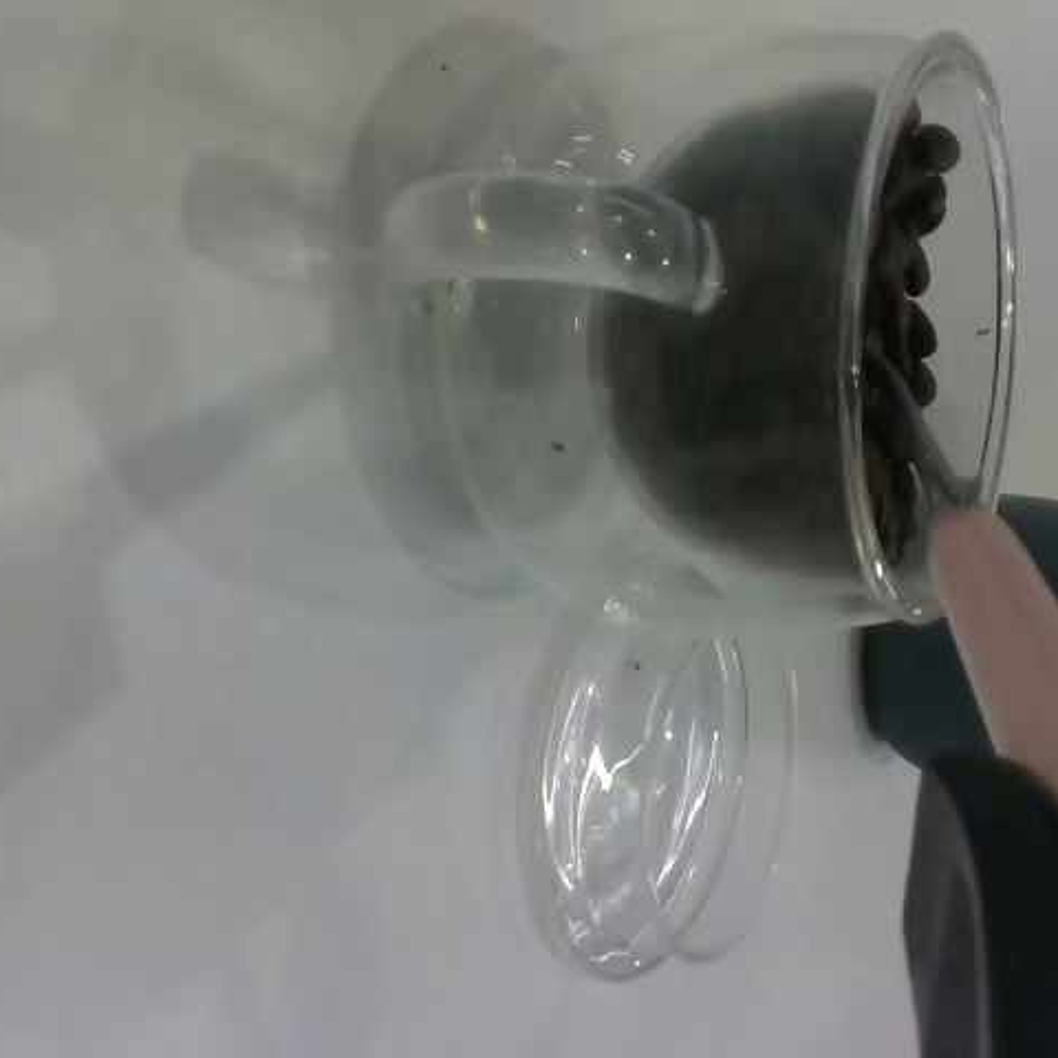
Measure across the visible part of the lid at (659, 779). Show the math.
Physical size ≈ 8.6 cm
Edges: (607, 974), (700, 627)
Size in the image = sqrt((700 - 607)^2 + (974 - 627)^2) = 359 px
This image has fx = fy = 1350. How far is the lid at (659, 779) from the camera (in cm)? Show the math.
Depth = focal length * physical size / size in the image = 1350 * 8.6 / 359 = 32.3 cm
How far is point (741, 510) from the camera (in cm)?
19.9
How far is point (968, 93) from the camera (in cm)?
21.4
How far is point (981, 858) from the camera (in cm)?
10.3
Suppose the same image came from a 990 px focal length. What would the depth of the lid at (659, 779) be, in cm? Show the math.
Depth = focal length * physical size / size in the image = 990 * 8.6 / 359 = 23.7 cm
